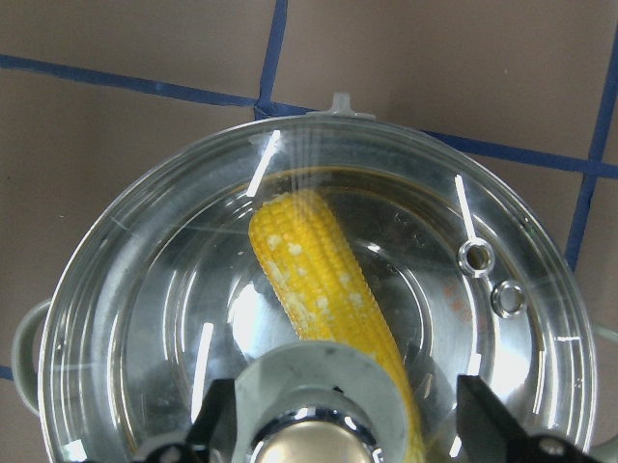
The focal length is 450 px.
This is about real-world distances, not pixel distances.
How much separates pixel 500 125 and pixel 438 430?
8.30 inches

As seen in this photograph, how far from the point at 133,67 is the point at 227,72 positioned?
2.75 inches

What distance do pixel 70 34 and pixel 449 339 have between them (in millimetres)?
344

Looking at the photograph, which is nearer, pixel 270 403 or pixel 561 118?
pixel 270 403

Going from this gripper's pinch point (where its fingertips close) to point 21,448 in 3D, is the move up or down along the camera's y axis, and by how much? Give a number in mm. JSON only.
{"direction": "down", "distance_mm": 114}

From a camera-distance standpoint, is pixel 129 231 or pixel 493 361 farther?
pixel 493 361

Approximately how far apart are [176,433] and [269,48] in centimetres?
26.0

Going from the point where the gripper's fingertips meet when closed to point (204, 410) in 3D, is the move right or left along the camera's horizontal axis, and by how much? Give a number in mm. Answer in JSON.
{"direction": "left", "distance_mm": 42}

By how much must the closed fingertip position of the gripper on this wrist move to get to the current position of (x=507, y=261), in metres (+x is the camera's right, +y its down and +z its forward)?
(0.078, -0.044, 0.046)

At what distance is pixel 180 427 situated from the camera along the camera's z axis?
25.4cm

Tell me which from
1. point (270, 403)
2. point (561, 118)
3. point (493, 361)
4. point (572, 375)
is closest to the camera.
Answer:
point (270, 403)

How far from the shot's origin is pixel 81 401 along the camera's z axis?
208mm

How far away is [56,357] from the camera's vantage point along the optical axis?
0.201m

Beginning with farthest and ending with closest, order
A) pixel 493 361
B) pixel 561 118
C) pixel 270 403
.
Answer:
pixel 561 118, pixel 493 361, pixel 270 403

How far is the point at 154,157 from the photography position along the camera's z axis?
333 mm

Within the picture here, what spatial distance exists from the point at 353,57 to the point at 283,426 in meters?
0.262

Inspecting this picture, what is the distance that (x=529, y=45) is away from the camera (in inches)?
12.42

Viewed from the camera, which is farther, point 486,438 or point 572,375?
point 572,375

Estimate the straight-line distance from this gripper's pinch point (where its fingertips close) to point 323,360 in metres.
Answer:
0.013

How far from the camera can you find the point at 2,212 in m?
0.341

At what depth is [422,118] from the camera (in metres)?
0.322

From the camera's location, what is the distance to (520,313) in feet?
0.709

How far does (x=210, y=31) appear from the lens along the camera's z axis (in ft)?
1.069

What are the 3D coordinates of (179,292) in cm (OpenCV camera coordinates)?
(-7.7, 3.6, 26.4)

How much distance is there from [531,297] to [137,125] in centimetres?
28.4

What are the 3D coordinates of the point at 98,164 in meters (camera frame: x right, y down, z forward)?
(-0.158, -0.050, 0.335)

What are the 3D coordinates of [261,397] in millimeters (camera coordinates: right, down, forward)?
(-18, 60, 162)
